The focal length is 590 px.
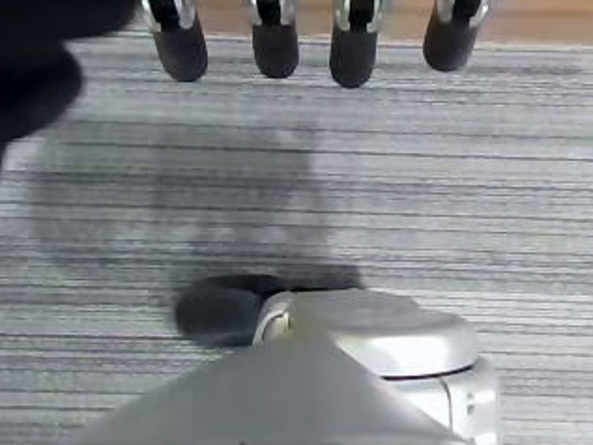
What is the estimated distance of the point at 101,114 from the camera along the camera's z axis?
56.9 cm

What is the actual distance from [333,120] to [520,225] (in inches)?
8.37

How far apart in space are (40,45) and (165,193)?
0.517m

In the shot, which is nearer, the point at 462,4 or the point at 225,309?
the point at 462,4

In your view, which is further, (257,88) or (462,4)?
(257,88)

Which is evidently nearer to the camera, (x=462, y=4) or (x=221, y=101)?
(x=462, y=4)

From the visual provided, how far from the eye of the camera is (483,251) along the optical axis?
0.590 m

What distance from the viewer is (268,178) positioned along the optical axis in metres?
0.583

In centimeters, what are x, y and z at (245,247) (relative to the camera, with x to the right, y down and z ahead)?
(-4.9, 2.4, 58.1)

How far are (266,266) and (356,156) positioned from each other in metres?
0.141

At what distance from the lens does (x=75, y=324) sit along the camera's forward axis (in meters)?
0.560

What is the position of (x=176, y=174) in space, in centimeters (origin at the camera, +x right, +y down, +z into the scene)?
(-11.6, -4.6, 57.4)

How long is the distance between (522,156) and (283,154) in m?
0.241

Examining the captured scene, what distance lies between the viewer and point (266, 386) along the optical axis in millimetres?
152

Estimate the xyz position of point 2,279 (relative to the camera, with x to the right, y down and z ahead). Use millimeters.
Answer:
(-273, 52, 562)

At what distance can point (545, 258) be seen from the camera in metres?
0.589

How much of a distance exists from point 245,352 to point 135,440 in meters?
0.106

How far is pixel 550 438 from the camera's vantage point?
57.7cm

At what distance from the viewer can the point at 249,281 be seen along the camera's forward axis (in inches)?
22.94

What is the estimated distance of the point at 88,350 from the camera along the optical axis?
1.837ft

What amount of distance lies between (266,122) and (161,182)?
0.118 metres
